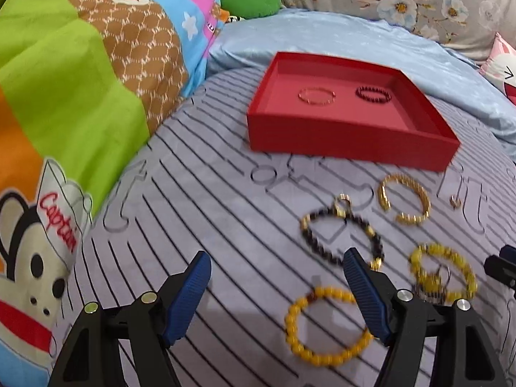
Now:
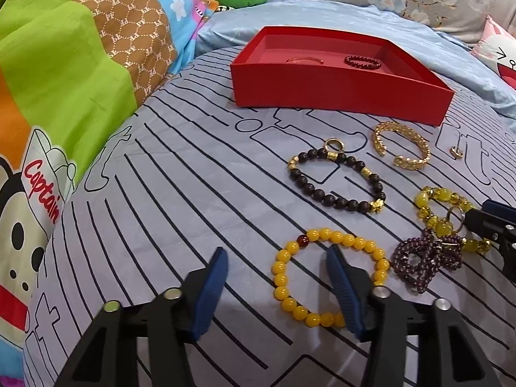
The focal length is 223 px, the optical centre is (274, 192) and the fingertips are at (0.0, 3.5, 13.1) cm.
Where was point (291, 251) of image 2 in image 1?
[301, 305]
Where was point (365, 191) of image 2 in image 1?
[367, 250]
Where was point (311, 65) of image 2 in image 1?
[323, 116]
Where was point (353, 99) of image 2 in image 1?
[363, 149]
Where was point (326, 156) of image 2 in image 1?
[335, 215]
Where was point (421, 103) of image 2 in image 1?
[427, 153]
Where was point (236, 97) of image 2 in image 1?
[251, 141]
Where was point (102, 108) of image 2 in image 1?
[116, 141]
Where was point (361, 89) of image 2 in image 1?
[370, 142]
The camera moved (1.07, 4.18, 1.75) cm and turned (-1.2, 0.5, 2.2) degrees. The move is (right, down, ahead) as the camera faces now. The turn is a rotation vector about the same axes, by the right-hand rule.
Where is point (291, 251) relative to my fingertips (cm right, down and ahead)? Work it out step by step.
In image 1: (301, 305)
Lens distortion: too large to triangulate
Estimated depth ≈ 12.6 cm
Right of the camera = (x − centre x) × depth / focal length = (291 − 274) × 12.6 / 223 = 1.0 cm
Down from the camera = (y − centre y) × depth / focal length = (251 − 192) × 12.6 / 223 = 3.3 cm
From the fingertips = (right, down, depth) − fingertips = (1.0, 3.3, 12.6) − (0.0, 3.5, 13.1) = (1.0, -0.2, -0.5) cm
Between the fingers? yes
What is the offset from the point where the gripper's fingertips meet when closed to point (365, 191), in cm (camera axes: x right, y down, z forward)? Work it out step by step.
In image 1: (367, 250)
Lens distortion: too large to triangulate
Estimated depth ≈ 15.4 cm
Right of the camera ≈ 6.6 cm
Down from the camera ≈ -0.1 cm
From the fingertips = (right, down, depth) − fingertips = (6.6, -0.1, 15.4) − (0.0, 3.5, 13.1) = (6.6, -3.6, 2.3) cm
Between the fingers? no
